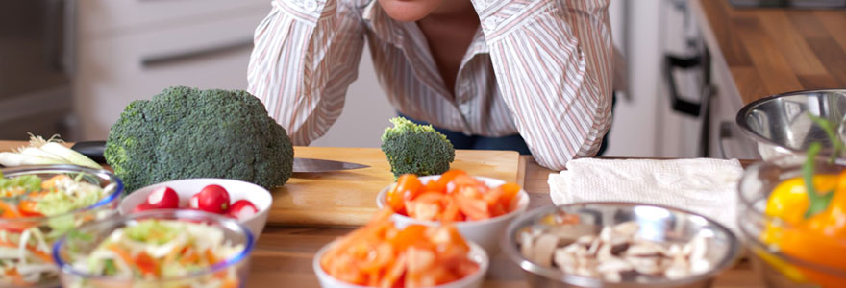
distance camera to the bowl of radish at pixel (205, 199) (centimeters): 112.6
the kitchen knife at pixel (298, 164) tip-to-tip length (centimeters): 33.4
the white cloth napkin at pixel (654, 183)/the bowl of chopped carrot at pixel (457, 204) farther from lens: white cloth napkin
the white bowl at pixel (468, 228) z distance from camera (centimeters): 104.6
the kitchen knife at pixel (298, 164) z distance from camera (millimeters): 1339
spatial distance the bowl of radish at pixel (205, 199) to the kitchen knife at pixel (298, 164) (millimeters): 225
